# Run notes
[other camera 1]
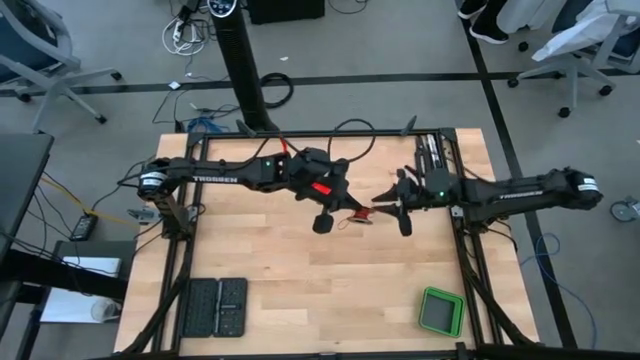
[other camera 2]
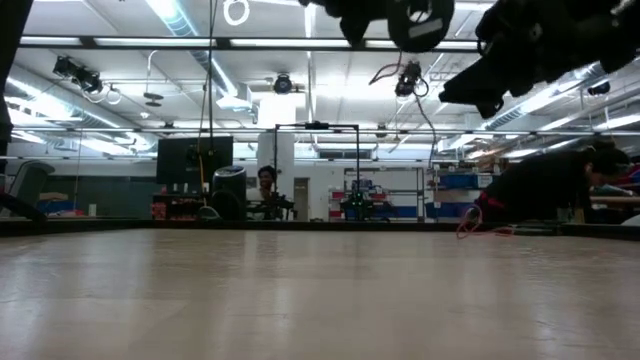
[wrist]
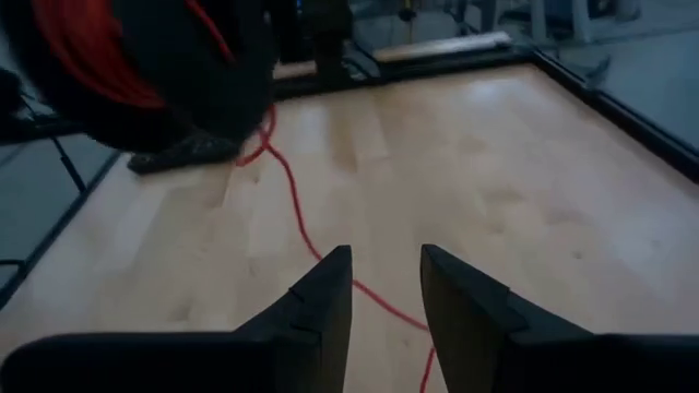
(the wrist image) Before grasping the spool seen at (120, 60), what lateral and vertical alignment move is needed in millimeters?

Left by 78 millimeters, then up by 57 millimeters.

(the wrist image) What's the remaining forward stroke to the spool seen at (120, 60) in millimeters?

~14 millimeters.

